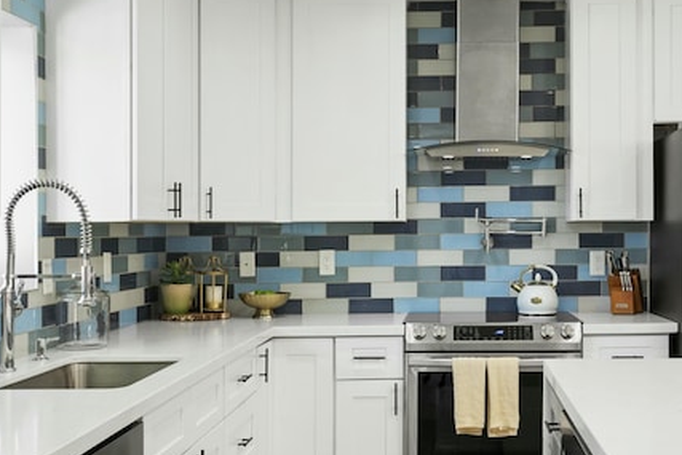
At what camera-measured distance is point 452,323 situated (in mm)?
3801

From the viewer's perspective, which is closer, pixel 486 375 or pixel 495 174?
pixel 486 375

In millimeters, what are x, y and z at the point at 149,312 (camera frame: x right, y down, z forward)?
(-874, 388, 4210)

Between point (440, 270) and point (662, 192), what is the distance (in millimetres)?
1096

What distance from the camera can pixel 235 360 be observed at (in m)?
3.22

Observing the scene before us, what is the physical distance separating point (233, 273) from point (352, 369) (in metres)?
0.92

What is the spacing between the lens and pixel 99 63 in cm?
321

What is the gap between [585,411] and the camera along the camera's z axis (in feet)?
6.10

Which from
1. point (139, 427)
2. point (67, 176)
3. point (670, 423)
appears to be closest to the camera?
point (670, 423)

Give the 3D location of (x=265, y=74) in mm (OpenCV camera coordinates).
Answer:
(-331, -679, 4111)

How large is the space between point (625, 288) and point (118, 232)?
2.29 metres

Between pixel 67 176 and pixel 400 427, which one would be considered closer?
pixel 67 176

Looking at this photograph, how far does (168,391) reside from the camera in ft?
7.73

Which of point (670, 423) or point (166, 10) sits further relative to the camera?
point (166, 10)

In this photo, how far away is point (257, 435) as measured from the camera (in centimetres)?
366

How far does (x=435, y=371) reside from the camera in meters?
3.79

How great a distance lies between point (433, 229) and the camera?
14.6 feet

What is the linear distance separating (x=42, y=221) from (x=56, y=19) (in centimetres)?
69

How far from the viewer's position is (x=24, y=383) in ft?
8.40

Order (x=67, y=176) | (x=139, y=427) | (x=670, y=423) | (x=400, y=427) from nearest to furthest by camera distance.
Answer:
1. (x=670, y=423)
2. (x=139, y=427)
3. (x=67, y=176)
4. (x=400, y=427)

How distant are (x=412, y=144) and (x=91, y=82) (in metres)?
1.70

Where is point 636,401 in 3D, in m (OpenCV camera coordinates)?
(0.64, 0.38, 1.95)

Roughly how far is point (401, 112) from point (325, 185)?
0.48 meters
